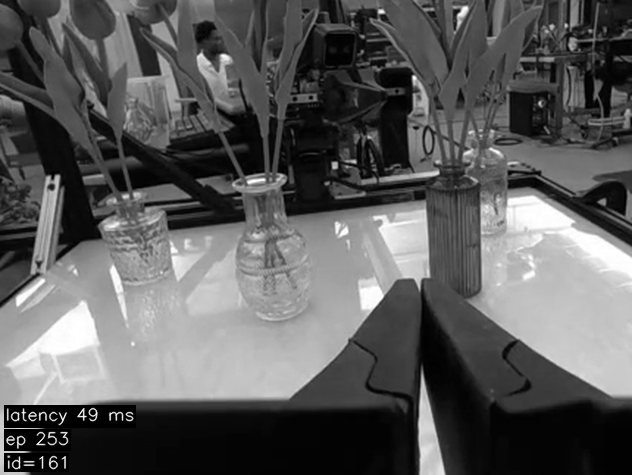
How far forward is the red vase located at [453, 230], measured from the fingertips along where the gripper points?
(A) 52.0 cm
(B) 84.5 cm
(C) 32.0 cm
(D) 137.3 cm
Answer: (C)
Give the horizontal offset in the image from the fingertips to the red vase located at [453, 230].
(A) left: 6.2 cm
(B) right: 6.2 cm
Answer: (B)
